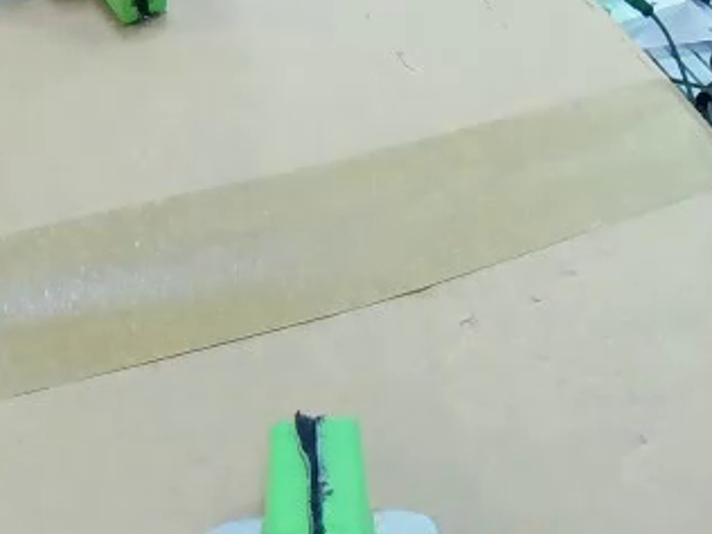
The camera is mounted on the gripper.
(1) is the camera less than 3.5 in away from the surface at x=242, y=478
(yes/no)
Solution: no
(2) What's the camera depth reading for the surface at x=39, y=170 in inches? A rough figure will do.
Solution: approximately 8 in
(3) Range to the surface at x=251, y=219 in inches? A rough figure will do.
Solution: approximately 8 in
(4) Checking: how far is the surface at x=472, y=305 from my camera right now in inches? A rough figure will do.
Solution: approximately 7 in
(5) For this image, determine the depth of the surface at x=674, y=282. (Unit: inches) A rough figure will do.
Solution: approximately 8 in
